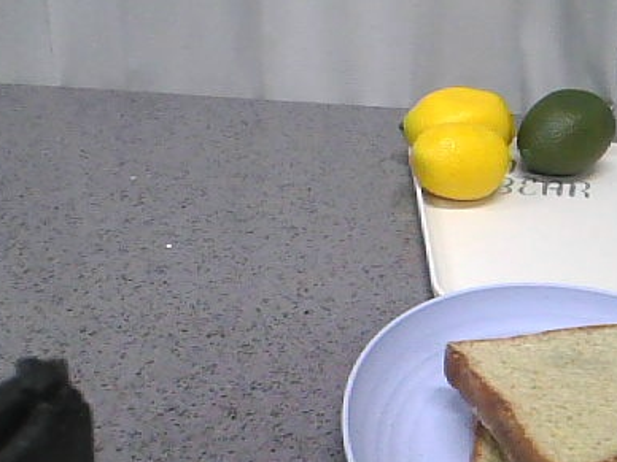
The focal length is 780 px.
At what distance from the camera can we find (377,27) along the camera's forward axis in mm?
715

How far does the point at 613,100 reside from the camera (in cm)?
73.9

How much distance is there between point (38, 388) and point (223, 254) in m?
0.41

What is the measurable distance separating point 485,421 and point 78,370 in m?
0.20

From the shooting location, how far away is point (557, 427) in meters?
0.28

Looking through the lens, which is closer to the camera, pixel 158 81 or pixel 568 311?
pixel 568 311

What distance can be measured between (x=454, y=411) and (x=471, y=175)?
0.22m

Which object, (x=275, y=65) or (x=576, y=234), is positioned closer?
(x=576, y=234)

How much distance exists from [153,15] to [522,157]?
1.132ft

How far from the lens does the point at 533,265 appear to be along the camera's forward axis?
0.50 meters

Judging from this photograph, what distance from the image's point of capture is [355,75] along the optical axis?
29.09 inches

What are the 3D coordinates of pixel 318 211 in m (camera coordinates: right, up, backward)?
(0.007, 0.013, -0.553)

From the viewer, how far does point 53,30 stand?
71.7 cm

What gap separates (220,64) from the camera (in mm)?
732

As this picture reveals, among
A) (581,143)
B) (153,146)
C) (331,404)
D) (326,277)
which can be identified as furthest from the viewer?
(153,146)

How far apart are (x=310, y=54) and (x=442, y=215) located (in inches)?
9.87

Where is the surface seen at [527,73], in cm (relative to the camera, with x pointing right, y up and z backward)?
(20.9, 15.1, -73.6)

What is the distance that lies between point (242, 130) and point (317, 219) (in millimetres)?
170

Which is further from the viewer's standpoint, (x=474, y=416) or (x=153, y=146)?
(x=153, y=146)

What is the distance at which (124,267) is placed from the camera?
482mm

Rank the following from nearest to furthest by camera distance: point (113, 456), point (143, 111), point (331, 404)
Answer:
point (113, 456) → point (331, 404) → point (143, 111)

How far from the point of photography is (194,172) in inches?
23.74

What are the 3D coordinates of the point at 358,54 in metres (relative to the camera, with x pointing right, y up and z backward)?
(0.047, 0.164, -0.729)
